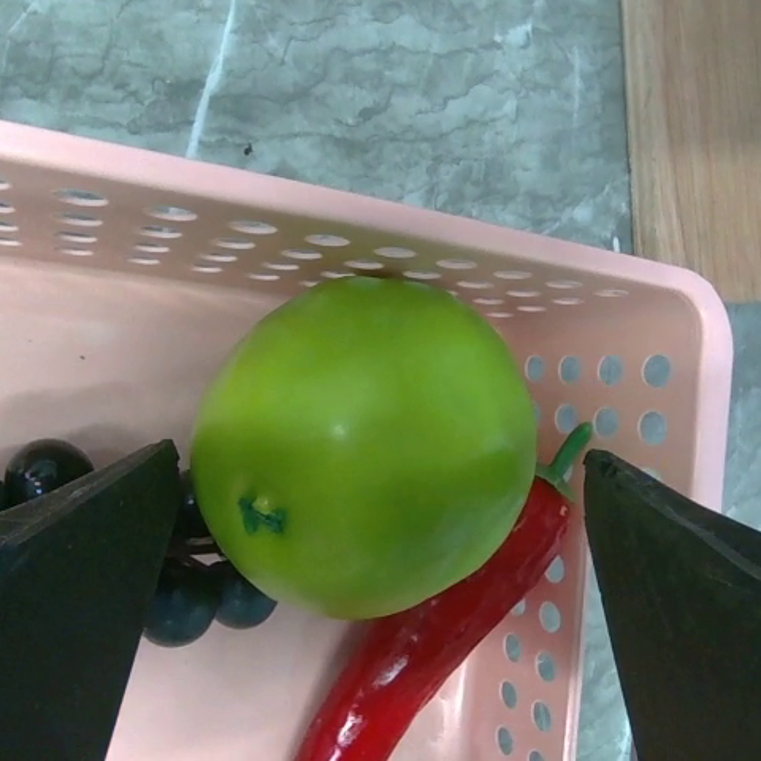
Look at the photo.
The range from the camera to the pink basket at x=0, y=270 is 17 centimeters.
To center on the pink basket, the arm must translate left.
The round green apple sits 2 centimeters from the gripper's fingertips.
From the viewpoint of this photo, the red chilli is 20 centimeters away.
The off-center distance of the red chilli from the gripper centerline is 1 centimeter right.
